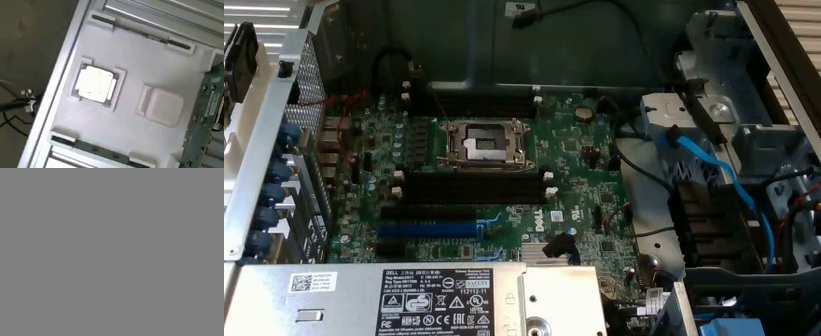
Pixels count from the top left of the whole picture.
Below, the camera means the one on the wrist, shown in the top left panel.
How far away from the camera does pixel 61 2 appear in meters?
1.249

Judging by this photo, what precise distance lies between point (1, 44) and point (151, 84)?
107.2cm

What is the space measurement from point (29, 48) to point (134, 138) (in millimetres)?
1000

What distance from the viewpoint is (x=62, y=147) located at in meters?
0.355

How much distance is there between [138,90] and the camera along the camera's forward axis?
1.208ft

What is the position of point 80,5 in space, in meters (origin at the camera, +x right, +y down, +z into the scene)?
(-0.045, -0.111, 0.383)

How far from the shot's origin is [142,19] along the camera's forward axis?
0.382 m

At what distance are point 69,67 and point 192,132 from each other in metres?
0.189

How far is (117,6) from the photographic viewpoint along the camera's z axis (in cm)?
38.3

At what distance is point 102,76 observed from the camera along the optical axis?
1.170 ft

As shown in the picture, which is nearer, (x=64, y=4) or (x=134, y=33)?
(x=134, y=33)

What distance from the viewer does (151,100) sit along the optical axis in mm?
228

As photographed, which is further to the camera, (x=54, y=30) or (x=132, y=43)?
(x=54, y=30)

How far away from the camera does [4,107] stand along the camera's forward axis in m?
0.644

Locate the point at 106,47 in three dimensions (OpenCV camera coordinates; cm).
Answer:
(-0.7, -5.0, 37.2)

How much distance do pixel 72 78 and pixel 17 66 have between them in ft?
3.145

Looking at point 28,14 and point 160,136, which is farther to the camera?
point 28,14

